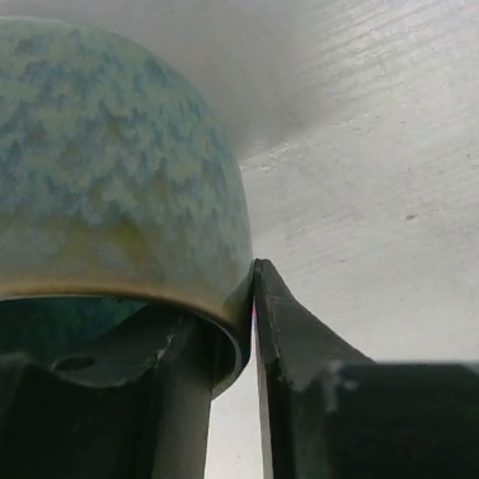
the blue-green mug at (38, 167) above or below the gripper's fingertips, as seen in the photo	Above.
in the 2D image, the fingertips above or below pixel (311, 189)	Below.
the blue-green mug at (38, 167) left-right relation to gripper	Left.
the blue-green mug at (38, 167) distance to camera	0.090m.
